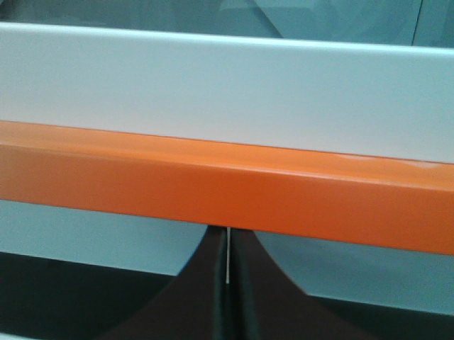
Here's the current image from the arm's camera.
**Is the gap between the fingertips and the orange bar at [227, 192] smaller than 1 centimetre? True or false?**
False

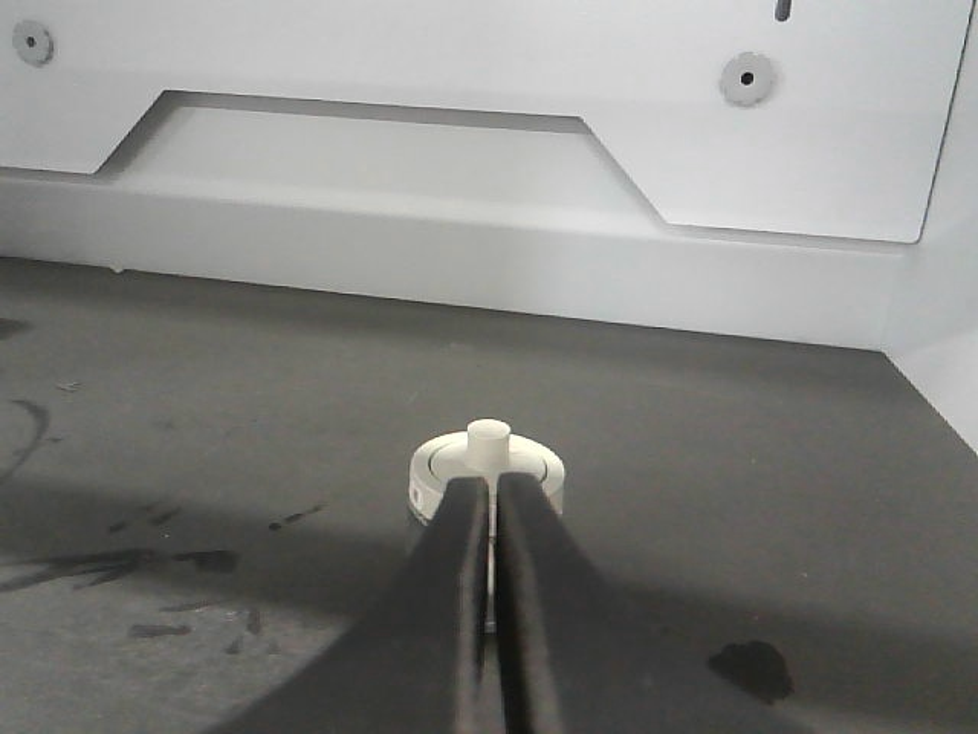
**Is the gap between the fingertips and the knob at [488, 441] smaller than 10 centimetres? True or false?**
False

